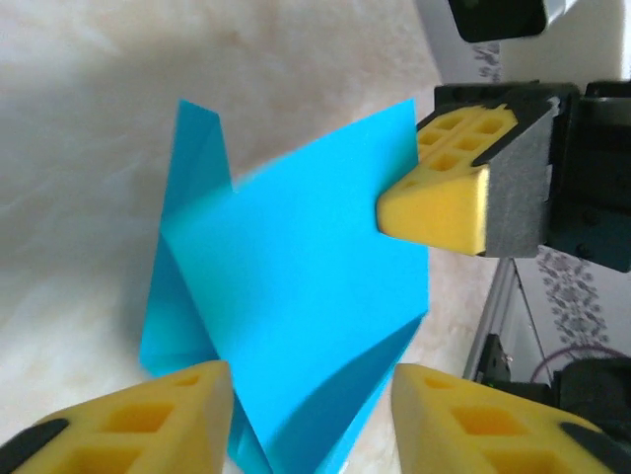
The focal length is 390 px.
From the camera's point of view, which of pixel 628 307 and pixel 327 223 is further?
pixel 628 307

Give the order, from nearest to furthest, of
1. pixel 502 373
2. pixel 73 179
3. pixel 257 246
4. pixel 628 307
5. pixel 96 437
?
pixel 96 437
pixel 257 246
pixel 73 179
pixel 502 373
pixel 628 307

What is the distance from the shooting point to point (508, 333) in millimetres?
556

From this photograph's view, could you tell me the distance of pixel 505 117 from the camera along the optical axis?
143 millimetres

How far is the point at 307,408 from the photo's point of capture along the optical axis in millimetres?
149

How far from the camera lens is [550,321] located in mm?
668

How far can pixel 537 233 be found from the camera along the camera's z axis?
0.501 ft

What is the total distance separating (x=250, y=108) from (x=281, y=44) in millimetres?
68

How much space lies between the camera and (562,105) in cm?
14.2

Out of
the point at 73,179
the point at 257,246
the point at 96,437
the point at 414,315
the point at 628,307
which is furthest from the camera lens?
the point at 628,307

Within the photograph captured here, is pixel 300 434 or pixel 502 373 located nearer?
pixel 300 434

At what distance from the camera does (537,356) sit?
2.181ft

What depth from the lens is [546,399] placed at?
377 mm

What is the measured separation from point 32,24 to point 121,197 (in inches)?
2.83

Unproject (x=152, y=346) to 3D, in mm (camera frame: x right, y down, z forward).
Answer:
(-61, 41, 151)

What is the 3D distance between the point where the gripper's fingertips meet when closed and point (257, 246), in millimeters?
44

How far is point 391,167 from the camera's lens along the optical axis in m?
0.14

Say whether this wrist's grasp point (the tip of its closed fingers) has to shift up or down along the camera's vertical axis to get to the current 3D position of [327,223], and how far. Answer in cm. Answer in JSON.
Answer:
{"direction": "up", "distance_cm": 4.0}

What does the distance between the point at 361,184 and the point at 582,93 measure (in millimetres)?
107

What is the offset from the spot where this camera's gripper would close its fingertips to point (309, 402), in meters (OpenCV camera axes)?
(-0.001, 0.028, 0.055)

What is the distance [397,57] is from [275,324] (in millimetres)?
390

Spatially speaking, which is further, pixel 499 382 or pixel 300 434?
pixel 499 382

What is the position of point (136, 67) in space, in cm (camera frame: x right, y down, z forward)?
(-8.0, -8.0, 17.8)

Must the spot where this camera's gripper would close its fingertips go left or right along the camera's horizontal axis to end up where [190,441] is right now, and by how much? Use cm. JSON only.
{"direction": "left", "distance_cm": 2.1}

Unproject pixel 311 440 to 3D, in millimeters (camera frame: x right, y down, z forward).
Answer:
(1, 79, 153)

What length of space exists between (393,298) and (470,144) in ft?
0.22

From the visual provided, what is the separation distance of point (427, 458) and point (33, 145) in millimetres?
160
